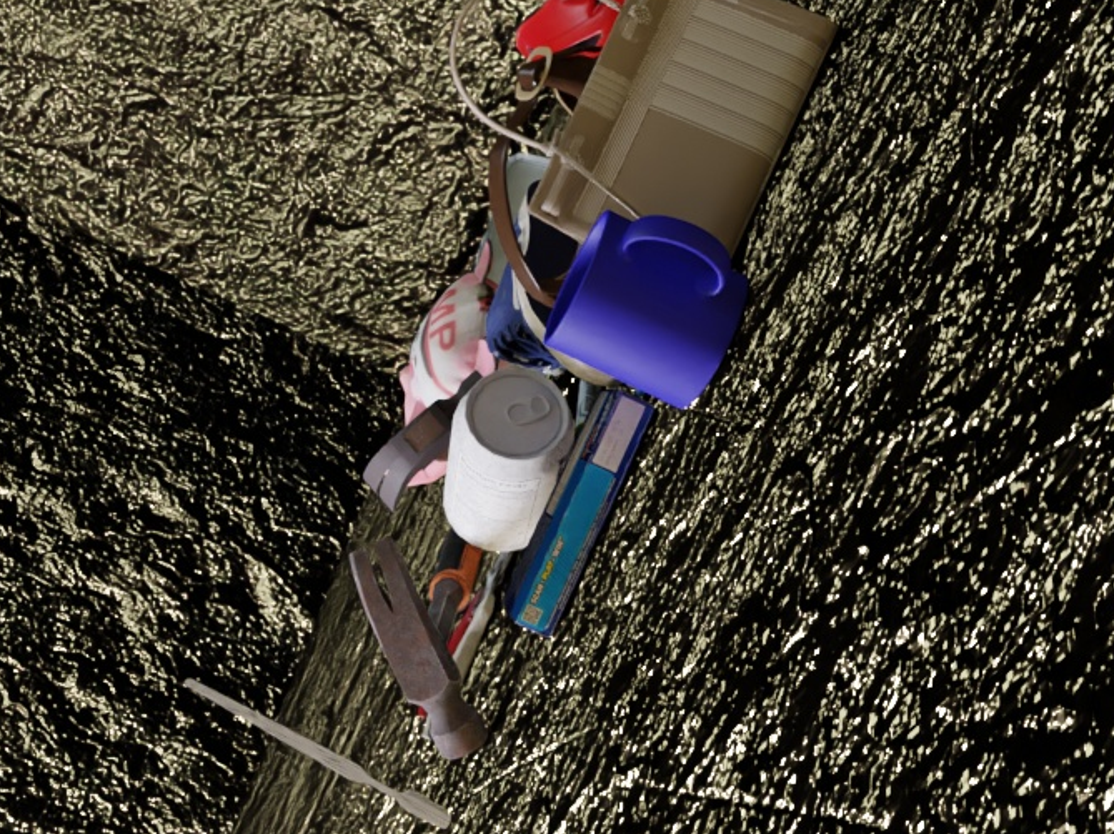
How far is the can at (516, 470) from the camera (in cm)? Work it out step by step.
Endpoints: (534, 370), (469, 543)
Actual size ≈ 12.3 cm
Size in the image = sqrt((534 - 469)^2 + (543 - 370)^2) = 185 px
Focal length ≈ 1530 px
Depth = focal length * actual size / size in the image = 1530 * 12.3 / 185 = 101.7 cm
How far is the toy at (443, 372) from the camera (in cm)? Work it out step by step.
Endpoints: (484, 240), (410, 484)
Actual size ≈ 20.8 cm
Size in the image = sqrt((484 - 410)^2 + (484 - 240)^2) = 255 px
Depth = focal length * actual size / size in the image = 1530 * 20.8 / 255 = 124.8 cm
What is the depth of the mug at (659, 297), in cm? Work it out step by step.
Endpoints: (572, 264), (733, 339)
Actual size ≈ 9.4 cm
Size in the image = sqrt((733 - 572)^2 + (339 - 264)^2) = 178 px
Depth = focal length * actual size / size in the image = 1530 * 9.4 / 178 = 80.8 cm
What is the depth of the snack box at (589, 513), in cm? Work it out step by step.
Endpoints: (631, 393), (520, 627)
Actual size ≈ 15.6 cm
Size in the image = sqrt((631 - 520)^2 + (627 - 393)^2) = 259 px
Depth = focal length * actual size / size in the image = 1530 * 15.6 / 259 = 92.2 cm
